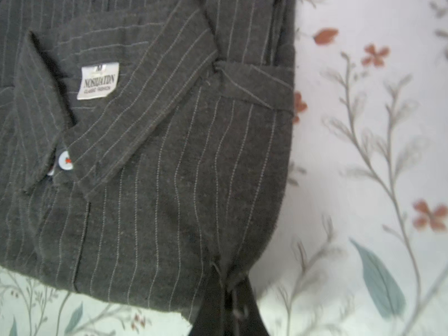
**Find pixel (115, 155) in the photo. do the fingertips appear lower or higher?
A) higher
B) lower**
B

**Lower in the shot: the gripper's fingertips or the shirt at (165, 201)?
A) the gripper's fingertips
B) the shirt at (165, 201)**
A

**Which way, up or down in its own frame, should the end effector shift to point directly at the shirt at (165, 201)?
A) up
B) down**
A

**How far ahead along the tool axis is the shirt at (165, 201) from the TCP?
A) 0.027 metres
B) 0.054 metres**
A

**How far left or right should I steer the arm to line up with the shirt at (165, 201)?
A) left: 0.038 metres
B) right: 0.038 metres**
A

